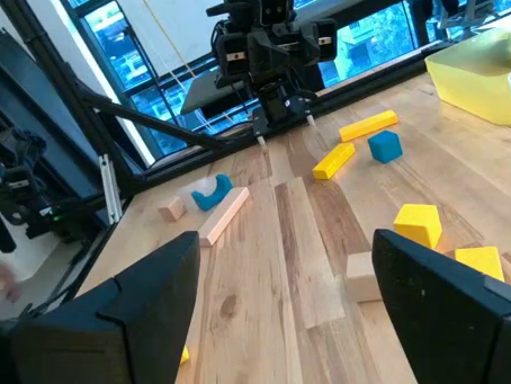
Please say if the blue cube at (385, 145) is on the left or right of the tool.
right
Can you tell me how I should move the hand, sideways, vertically and forward or back, to get to the plain tan block at (362, 284)? I need it in metres. Just the number. Use signs: + is right and down and forward.
(0.075, 0.125, 0.152)
Looking down the gripper's axis, how far ahead of the tips is the blue cube at (385, 145)? I need it in metres. Just the number.
0.366
